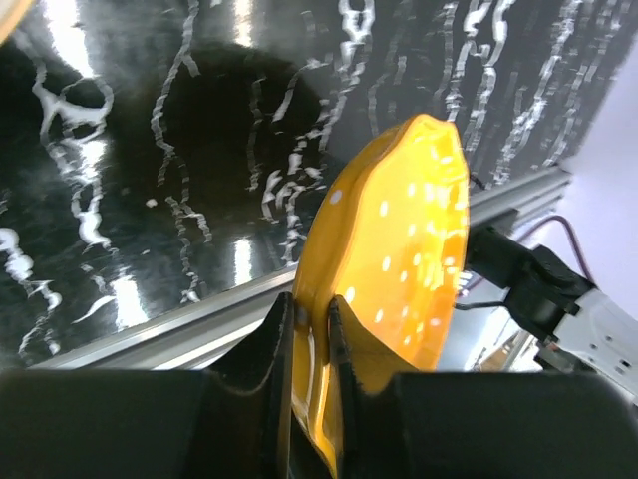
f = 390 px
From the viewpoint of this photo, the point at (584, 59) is 47.5 centimetres away.
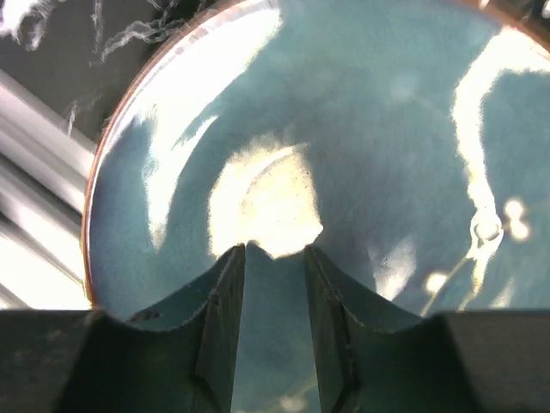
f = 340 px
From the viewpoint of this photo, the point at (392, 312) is 7.5 centimetres away.
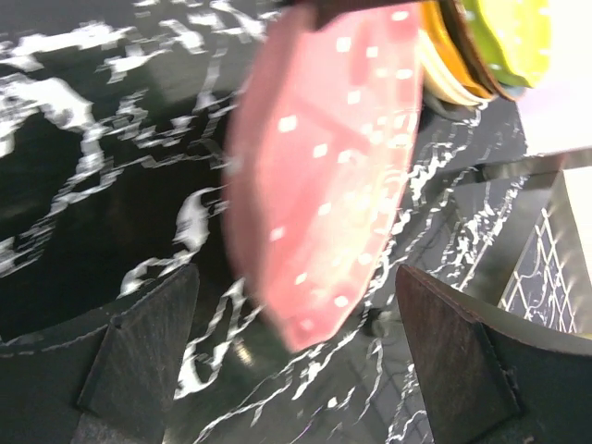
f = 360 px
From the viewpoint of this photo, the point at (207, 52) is 20.6 centimetres away.
